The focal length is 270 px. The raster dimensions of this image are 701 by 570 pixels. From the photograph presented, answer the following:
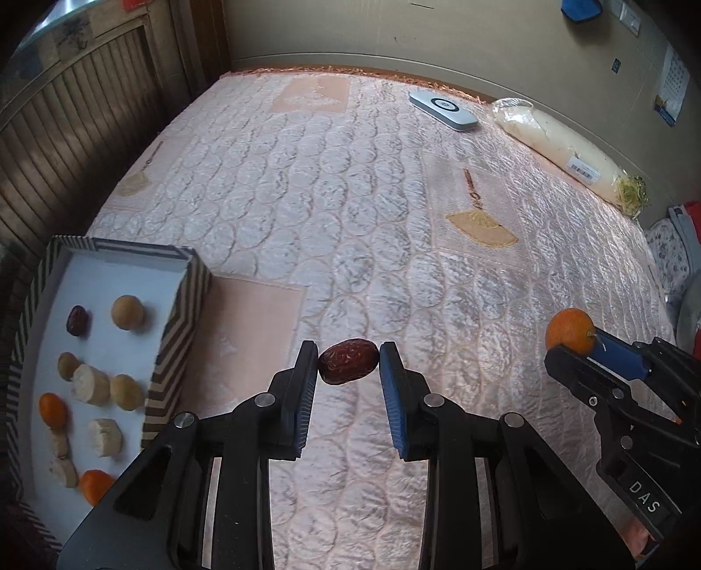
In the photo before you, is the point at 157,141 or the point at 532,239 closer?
the point at 532,239

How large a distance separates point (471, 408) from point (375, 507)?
9.0 centimetres

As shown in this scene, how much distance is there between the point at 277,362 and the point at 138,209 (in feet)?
0.741

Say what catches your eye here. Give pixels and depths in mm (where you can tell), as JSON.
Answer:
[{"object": "wrapped white radish", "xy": [565, 151]}, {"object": "wooden slatted panel", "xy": [66, 132]}, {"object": "striped tray", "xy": [175, 316], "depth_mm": 138}, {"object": "dark red date", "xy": [348, 362], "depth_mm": 117}]

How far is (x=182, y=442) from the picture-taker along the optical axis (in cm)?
5.6

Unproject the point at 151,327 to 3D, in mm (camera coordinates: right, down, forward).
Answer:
(-146, 30, 162)

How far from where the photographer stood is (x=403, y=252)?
0.203 meters

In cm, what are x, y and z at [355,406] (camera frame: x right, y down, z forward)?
(0.5, 7.3, 15.3)

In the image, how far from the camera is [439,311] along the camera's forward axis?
0.184 meters

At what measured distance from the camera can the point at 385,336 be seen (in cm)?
17.4

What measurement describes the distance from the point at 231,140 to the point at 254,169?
7.6 cm

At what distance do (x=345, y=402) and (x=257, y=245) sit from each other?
0.131 metres

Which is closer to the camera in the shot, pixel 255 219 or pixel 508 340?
pixel 508 340

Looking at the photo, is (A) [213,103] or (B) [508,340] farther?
(A) [213,103]

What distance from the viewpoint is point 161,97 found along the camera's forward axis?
0.355 meters

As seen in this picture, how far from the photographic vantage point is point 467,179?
25.2cm

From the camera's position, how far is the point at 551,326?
0.116 m

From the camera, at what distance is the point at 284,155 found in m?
0.249
